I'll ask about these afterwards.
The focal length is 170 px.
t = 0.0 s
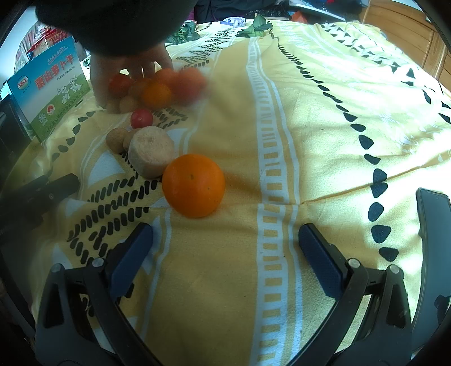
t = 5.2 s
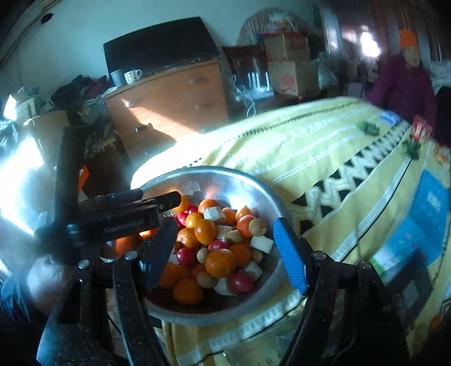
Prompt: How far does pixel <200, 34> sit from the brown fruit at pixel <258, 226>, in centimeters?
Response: approx. 149.6 centimeters

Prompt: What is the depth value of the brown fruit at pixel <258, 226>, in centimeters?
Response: approx. 26.1 centimeters

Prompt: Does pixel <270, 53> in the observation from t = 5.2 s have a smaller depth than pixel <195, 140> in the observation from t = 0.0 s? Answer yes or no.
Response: no

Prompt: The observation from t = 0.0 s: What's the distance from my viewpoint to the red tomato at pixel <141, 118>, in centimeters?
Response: approx. 14.3 centimeters

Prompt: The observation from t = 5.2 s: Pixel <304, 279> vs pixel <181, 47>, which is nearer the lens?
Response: pixel <304, 279>

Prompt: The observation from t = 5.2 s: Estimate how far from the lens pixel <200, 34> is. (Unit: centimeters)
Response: approx. 103.8 centimeters

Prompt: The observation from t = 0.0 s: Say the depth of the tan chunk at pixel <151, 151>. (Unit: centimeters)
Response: approx. 11.0 centimeters

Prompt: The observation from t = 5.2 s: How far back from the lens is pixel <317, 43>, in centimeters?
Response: approx. 126.3 centimeters

